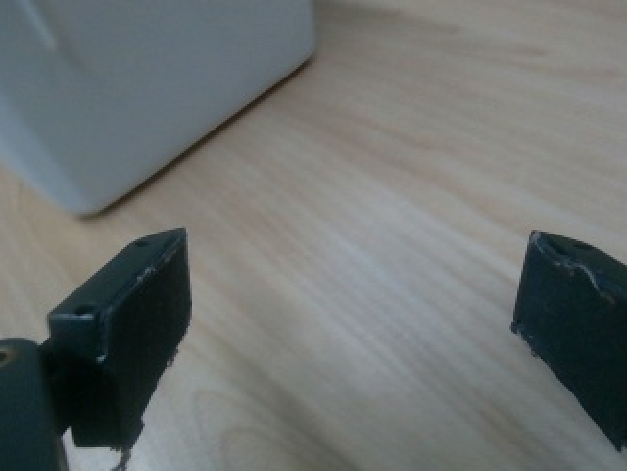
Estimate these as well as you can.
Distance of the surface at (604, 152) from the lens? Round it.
17 centimeters

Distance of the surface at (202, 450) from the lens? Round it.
12 centimeters

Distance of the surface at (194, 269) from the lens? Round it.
16 centimeters

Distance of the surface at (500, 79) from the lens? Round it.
21 centimeters

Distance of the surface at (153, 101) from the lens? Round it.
17 centimeters

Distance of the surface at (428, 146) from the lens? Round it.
18 centimeters

